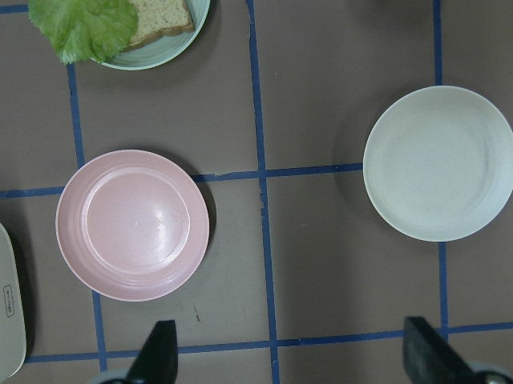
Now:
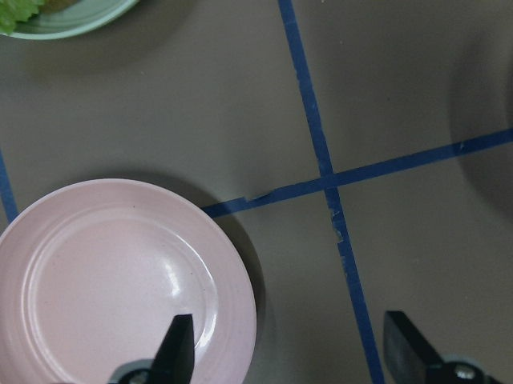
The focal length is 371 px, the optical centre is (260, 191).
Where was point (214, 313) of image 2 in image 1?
[186, 235]
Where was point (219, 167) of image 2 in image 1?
[203, 155]
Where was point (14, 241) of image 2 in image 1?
[82, 175]
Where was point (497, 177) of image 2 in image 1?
[352, 187]
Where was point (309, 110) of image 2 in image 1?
[257, 132]
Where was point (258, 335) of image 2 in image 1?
[208, 251]
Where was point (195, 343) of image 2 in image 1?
[173, 250]
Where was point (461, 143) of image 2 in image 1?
[336, 165]
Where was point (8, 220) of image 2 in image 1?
[78, 165]
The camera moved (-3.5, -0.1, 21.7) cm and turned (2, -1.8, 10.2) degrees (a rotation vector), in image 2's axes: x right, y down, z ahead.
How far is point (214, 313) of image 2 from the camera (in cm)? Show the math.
Same point in image 1: (186, 235)
Lens distortion: small
Without the rotation = (186, 235) rotated by (-2, 1.8, -10.2) degrees = (208, 259)
Parallax in y = 259 - 313 = -54 px
Pixels from centre = 259 - 191 = 68 px
Depth = (focal length * move down - pixels from centre * move ahead) / parallax = (371 * (-0.1) - 68 * 21.7) / (-54) = (-37.1 - 1475.6) / (-54) = -1512.7 / (-54) = 28.0 cm
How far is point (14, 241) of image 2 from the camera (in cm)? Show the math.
Same point in image 1: (82, 175)
Lens distortion: small
Without the rotation = (82, 175) rotated by (-2, 1.8, -10.2) degrees = (97, 218)
Parallax in x = 97 - 14 = 83 px
Pixels from centre = 97 - 260 = -163 px
Depth = (focal length * move right - pixels from centre * move ahead) / parallax = (371 * (-3.5) - (-163) * 21.7) / 83 = (-1298.5 - (-3537.1)) / 83 = 2238.6 / 83 = 27.0 cm
